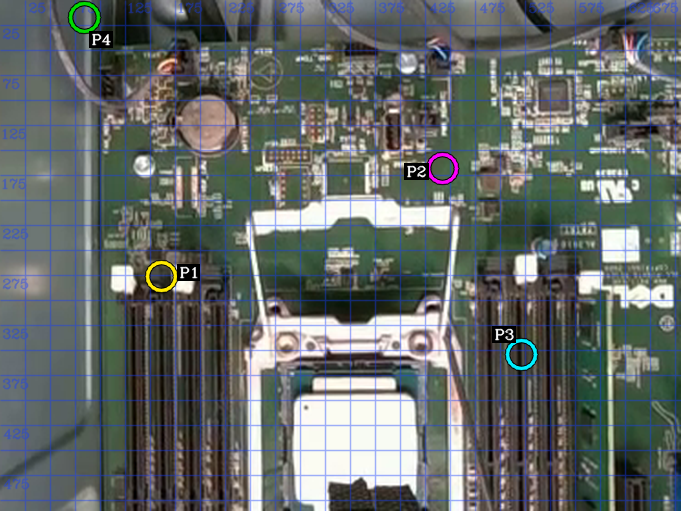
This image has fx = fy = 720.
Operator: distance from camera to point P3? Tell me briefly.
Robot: About 25.2 cm.
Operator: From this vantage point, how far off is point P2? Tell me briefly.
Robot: I'd estimate 25.7 cm.
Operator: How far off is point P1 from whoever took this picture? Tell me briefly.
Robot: It's roughly 25.3 cm from the lens.
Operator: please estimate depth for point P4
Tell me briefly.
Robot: About 24.7 cm from the camera.
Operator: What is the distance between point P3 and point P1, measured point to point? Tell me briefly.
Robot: Close to 12.8 cm.
